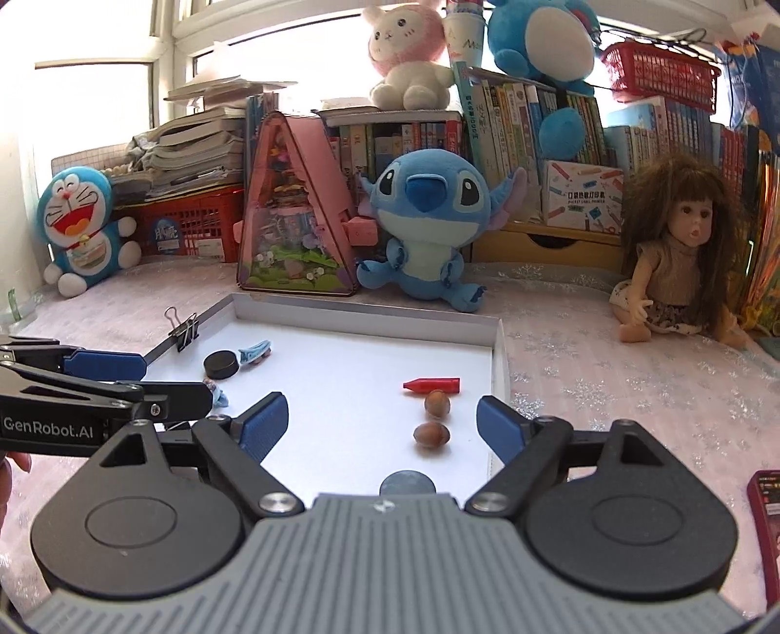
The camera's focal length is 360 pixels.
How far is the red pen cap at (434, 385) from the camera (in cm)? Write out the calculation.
Physical size ≈ 4.6 cm
Opposite edges: (402, 386), (459, 385)
Size in pixels = √((459 − 402)² + (386 − 385)²) = 57 px
Depth = focal length × physical size / size in pixels = 360 × 4.6 / 57 = 29.1 cm
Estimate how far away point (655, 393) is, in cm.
26.3
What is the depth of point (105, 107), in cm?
56.9
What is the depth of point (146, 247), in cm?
63.5
